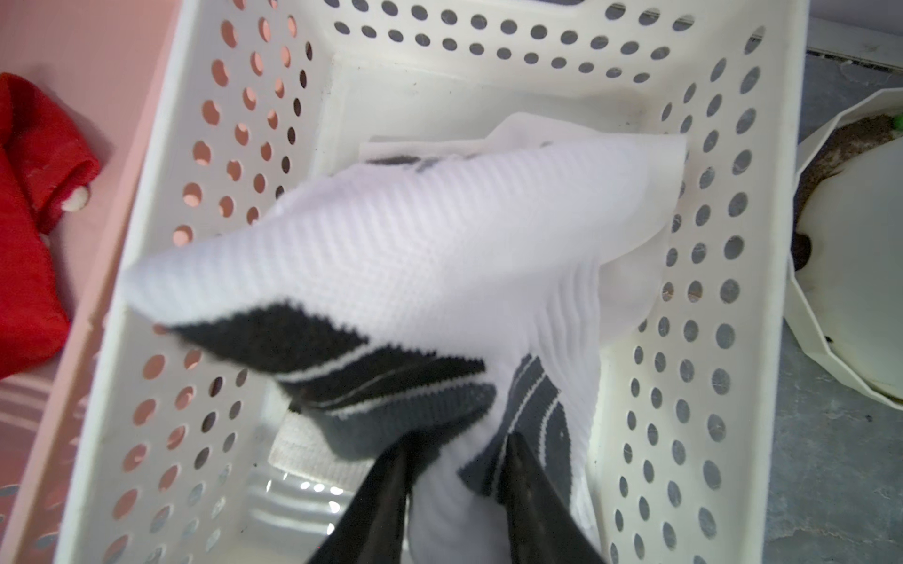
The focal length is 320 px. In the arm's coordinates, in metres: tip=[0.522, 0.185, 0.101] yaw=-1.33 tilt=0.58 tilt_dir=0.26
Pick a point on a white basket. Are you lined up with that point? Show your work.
White basket: at (678, 473)
Where the gripper would land: (455, 454)
Gap right in the picture ~ 0.086 m
Gap up in the picture ~ -0.018 m
Picture right, in the arm's axes = (cos(yaw), sin(yaw)) = (cos(-1.33), sin(-1.33)) = (0.238, -0.971)
Picture up, in the arm's axes = (-sin(yaw), cos(yaw)) = (0.971, 0.238)
Move = gap right * picture right + gap up * picture up = 0.086 * (0.238, -0.971) + (-0.018) * (0.971, 0.238) = (0.003, -0.088) m
Target = tip + move = (0.522, 0.185) + (0.003, -0.088) = (0.525, 0.097) m
Length of the move = sqrt(0.003**2 + (-0.088)**2) = 0.088 m
Lined up (within 0.02 m)? 0.088 >= 0.02, so no
